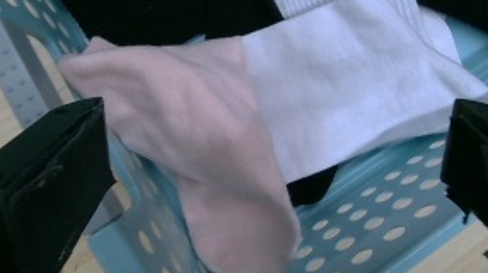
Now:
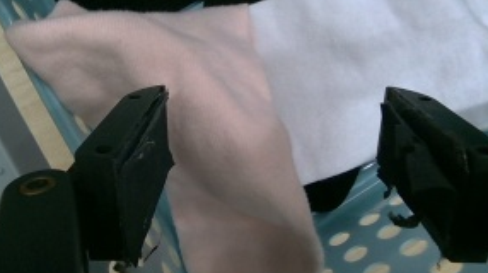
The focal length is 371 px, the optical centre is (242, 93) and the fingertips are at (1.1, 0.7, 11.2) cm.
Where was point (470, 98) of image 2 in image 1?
[423, 106]
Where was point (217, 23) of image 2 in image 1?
[216, 51]
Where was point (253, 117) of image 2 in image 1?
[243, 122]
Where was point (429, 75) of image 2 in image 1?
[389, 89]
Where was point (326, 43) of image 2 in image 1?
[305, 65]
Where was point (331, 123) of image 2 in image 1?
[312, 130]
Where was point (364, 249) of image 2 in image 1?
[338, 230]
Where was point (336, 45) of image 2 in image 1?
[313, 66]
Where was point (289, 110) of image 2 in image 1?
[276, 119]
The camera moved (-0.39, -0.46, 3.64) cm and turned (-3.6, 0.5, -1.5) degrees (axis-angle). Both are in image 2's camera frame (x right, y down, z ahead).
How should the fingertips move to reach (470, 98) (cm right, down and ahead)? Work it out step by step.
In image 1: (423, 106)
Lens distortion: small
With the camera's turn undone = (423, 106) rotated by (3.6, -0.5, 1.5) degrees = (419, 87)
Disparity in x = 419 − 470 = -51 px
Pixels from centre = 419 − 242 = 177 px
Depth = (focal length × move right − pixels from centre × move ahead) / disparity = (371 × (-0.39) − 177 × 3.64) / (-51) = (-144.69 − 644.28) / (-51) = -788.97 / (-51) = 15.5 cm
Right of the camera = (x − centre x) × depth / focal length = (470 − 242) × 15.5 / 371 = 9.5 cm
Down from the camera = (y − centre y) × depth / focal length = (98 − 93) × 15.5 / 371 = 0.2 cm
Offset = (right, down, depth) − fingertips = (9.5, 0.2, 15.5) − (1.1, 0.7, 11.2) = (8.4, -0.5, 4.3) cm
Would closing now pinch that exact spot? no
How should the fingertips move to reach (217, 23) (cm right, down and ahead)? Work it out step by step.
In image 1: (216, 51)
Lens distortion: small
With the camera's turn undone = (216, 51) rotated by (3.6, -0.5, 1.5) degrees = (214, 26)
Disparity in x = 214 − 217 = -3 px, too small to triangulate
Depth by eye ≈ 13.1 cm
Right of the camera = (x − centre x) × depth / focal length = (217 − 242) × 13.1 / 371 = -0.9 cm
Down from the camera = (y − centre y) × depth / focal length = (23 − 93) × 13.1 / 371 = -2.5 cm
Offset = (right, down, depth) − fingertips = (-0.9, -2.5, 13.1) − (1.1, 0.7, 11.2) = (-2.0, -3.2, 1.9) cm
Would closing now pinch that exact spot? no
